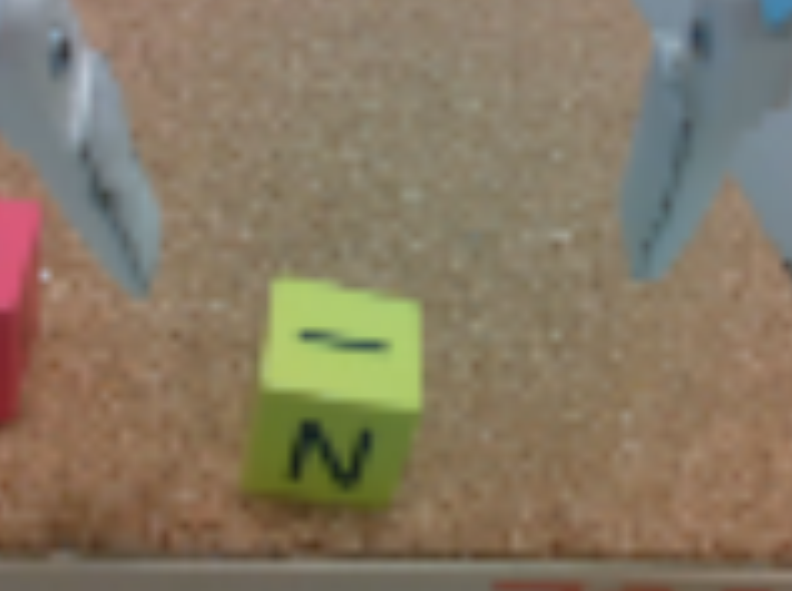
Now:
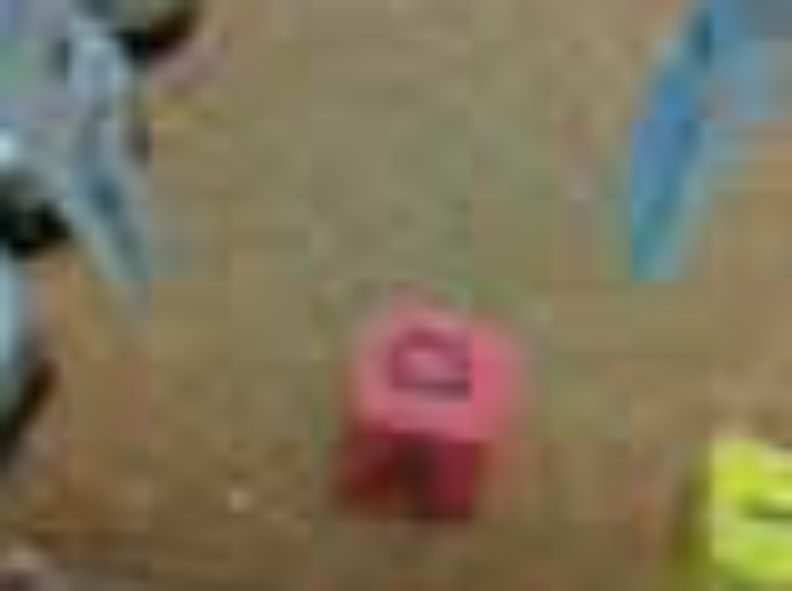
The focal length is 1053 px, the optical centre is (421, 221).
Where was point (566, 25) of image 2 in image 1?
out of view
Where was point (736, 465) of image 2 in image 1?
[301, 303]
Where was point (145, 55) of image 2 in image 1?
out of view
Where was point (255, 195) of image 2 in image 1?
out of view
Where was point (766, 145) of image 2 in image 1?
[356, 78]
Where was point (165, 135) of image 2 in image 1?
out of view
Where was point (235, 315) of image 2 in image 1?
out of view
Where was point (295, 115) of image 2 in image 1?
out of view
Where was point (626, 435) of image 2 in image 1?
[211, 329]
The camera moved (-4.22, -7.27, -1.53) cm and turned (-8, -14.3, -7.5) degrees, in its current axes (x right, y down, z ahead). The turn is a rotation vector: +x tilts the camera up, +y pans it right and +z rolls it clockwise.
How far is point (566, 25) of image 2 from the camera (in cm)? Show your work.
Same point in image 1: out of view, so can't triangulate
Depth: about 40.0 cm
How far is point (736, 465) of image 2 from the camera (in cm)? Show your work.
Same point in image 1: (301, 303)
Lens distortion: small
Without the rotation = (301, 303) rotated by (8, 14.3, 7.5) degrees = (565, 156)
Parallax in y = 156 - 465 = -309 px
Pixels from centre = 156 - 221 = -65 px
Depth = (focal length * move down - pixels from centre * move ahead) / parallax = (1053 * (-7.27) - (-65) * (-1.53)) / (-309) = (-7655.31 - 99.45) / (-309) = -7754.76 / (-309) = 25.1 cm
